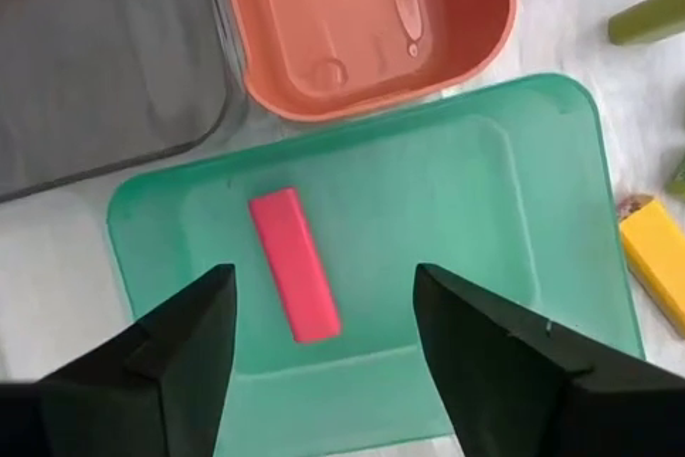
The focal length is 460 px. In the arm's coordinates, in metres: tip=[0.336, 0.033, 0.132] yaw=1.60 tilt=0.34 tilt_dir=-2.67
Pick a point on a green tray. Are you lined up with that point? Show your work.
Green tray: pixel (508, 207)
Going straight down, the gripper lands at: (339, 229)
Offset right in the picture ~ 0.085 m
Offset up in the picture ~ 0.013 m
Picture right, in the arm's axes = (cos(yaw), sin(yaw)) = (cos(1.60), sin(1.60)) = (-0.029, 1.000)
Picture up, in the arm's axes = (-sin(yaw), cos(yaw)) = (-1.000, -0.029)
Move = offset right * picture right + offset up * picture up = 0.085 * (-0.029, 1.000) + 0.013 * (-1.000, -0.029) = (-0.015, 0.085) m
Target = tip + move = (0.336, 0.033) + (-0.015, 0.085) = (0.321, 0.118) m
Distance to move = sqrt((-0.015)**2 + 0.085**2) = 0.086 m
Lined up (within 0.02 m)? 0.086 >= 0.02, so no
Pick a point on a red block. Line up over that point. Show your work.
Red block: pixel (292, 264)
Going straight down, the gripper lands at: (339, 229)
Offset right in the picture ~ -0.022 m
Offset up in the picture ~ -0.016 m
Picture right, in the arm's axes = (cos(yaw), sin(yaw)) = (cos(1.60), sin(1.60)) = (-0.029, 1.000)
Picture up, in the arm's axes = (-sin(yaw), cos(yaw)) = (-1.000, -0.029)
Move = offset right * picture right + offset up * picture up = -0.022 * (-0.029, 1.000) + (-0.016) * (-1.000, -0.029) = (0.017, -0.022) m
Target = tip + move = (0.336, 0.033) + (0.017, -0.022) = (0.353, 0.011) m
Distance to move = sqrt(0.017**2 + (-0.022)**2) = 0.028 m
Lined up to begin with (within 0.02 m)? 0.028 >= 0.02, so no
